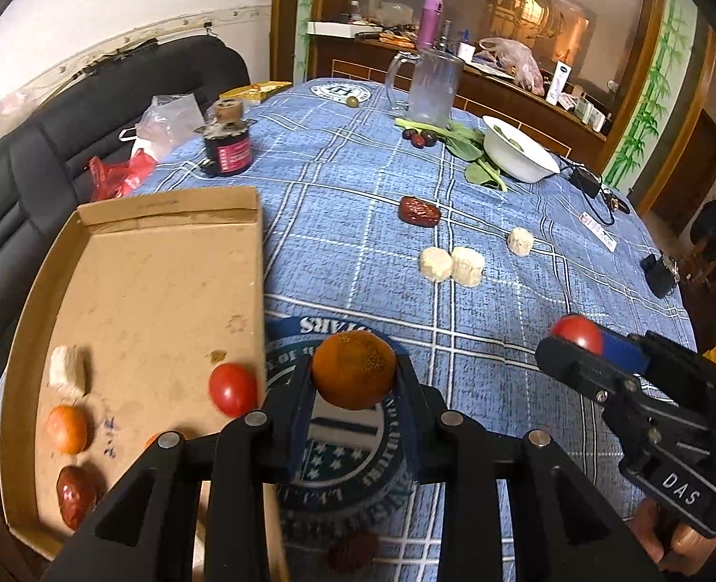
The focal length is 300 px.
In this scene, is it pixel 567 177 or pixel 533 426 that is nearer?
pixel 533 426

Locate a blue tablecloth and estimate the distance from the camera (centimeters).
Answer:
(348, 197), 29.6 centimeters

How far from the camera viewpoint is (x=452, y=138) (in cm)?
41.4

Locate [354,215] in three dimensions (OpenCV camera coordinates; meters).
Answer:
(-0.003, -0.076, 0.290)

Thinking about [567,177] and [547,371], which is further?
[567,177]

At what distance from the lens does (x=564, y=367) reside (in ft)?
0.334

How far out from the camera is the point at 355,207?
293 mm

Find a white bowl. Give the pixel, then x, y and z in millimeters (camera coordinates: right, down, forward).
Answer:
(521, 158), at (237, -189, 348)

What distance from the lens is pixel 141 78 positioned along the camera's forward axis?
24.23 inches

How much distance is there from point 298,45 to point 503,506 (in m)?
1.707

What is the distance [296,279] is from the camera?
0.762ft

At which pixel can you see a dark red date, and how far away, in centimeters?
(419, 211), 27.7 centimeters

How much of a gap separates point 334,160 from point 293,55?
1.329 metres

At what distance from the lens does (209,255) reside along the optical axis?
0.228m

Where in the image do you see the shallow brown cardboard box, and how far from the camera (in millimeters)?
(142, 278), 199 millimeters

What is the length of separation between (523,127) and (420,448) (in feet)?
3.445

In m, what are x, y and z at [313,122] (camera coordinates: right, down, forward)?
(-0.069, -0.261, 0.402)

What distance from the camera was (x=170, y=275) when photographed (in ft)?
0.679

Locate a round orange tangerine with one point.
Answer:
(354,371)

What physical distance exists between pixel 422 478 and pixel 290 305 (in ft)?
0.561

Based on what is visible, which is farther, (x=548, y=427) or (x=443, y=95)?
(x=443, y=95)

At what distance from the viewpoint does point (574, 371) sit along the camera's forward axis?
9.7 cm
